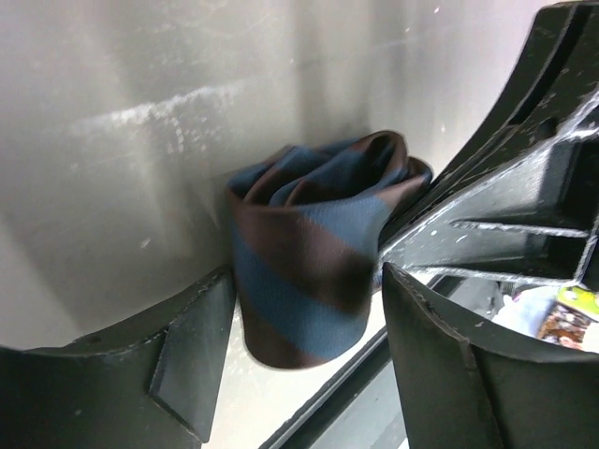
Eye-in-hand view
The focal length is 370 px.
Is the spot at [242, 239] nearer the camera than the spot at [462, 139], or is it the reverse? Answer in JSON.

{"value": "spot at [242, 239]"}

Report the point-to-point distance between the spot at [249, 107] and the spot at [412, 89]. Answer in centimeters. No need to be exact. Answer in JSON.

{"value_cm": 11}

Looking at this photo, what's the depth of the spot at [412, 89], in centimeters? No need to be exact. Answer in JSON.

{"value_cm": 21}

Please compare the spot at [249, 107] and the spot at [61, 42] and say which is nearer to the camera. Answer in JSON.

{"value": "spot at [61, 42]"}

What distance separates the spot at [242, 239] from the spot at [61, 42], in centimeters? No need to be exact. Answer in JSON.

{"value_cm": 7}

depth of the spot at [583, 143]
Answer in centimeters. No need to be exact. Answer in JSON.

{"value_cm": 13}

